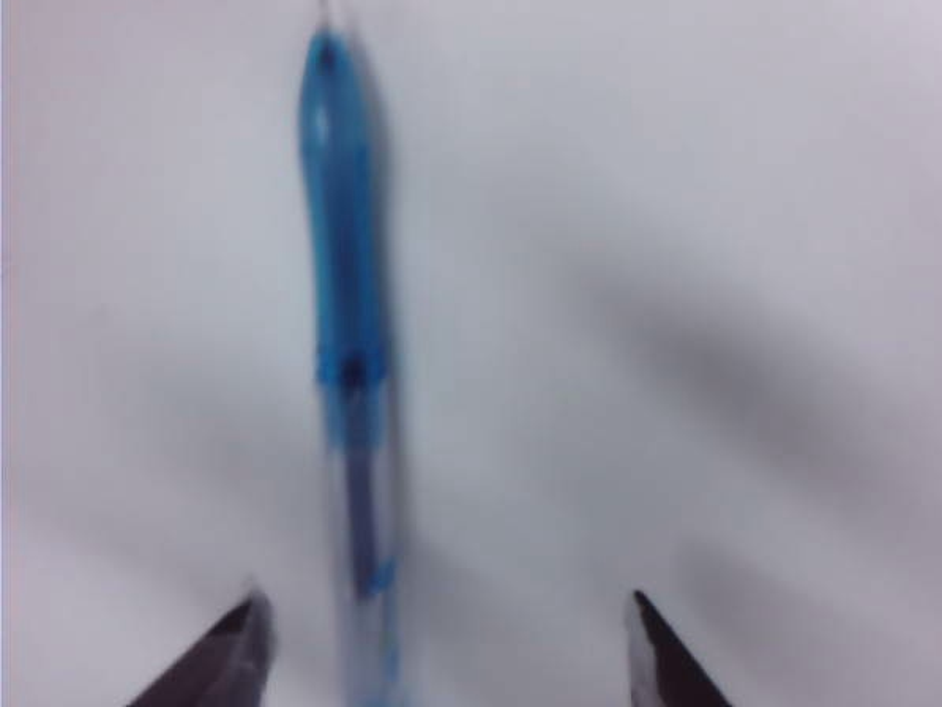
Is the gripper lined up with the pen @ column 352, row 371 to within 0.4 in? Yes or no?

no

how far do the fingers have to go forward to get to the pen @ column 352, row 371

1.3 in

